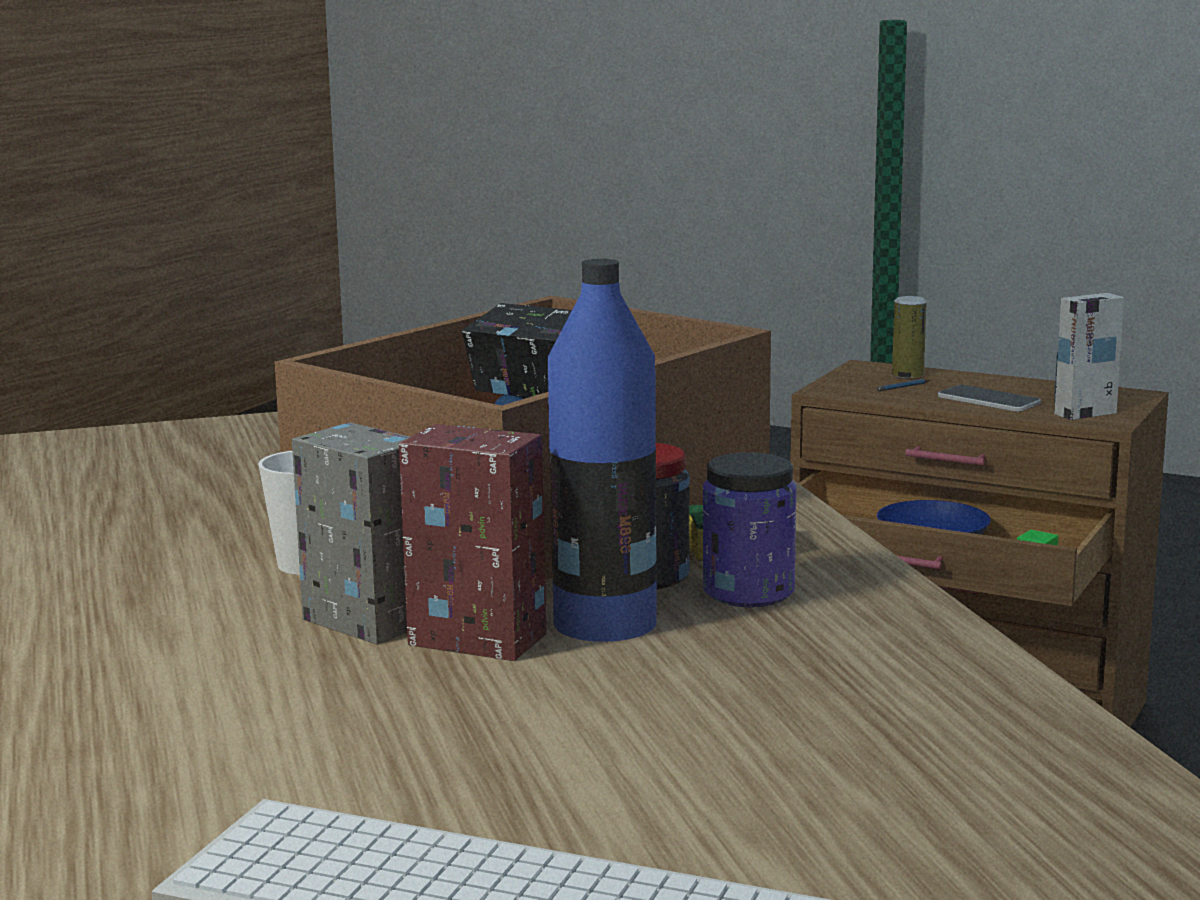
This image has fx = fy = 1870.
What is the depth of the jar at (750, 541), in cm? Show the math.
Real size ≈ 13.5 cm
Edges: (750, 452), (750, 606)
Size in the image = 606 − 452 = 154 px
Depth = focal length × real size / size in the image = 1870 × 13.5 / 154 = 163.9 cm
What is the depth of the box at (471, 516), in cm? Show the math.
Real size ≈ 18.5 cm
Edges: (470, 427), (475, 654)
Size in the image = √((475 − 470)² + (654 − 427)²) = 227 px
Depth = focal length × real size / size in the image = 1870 × 18.5 / 227 = 152.4 cm
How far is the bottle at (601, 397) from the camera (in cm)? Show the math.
Real size ≈ 31.6 cm
Edges: (599, 259), (605, 641)
Size in the image = √((605 − 599)² + (641 − 259)²) = 382 px
Depth = focal length × real size / size in the image = 1870 × 31.6 / 382 = 154.7 cm
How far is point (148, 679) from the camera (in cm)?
149.1
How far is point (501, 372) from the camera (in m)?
1.88
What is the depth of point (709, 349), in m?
1.83
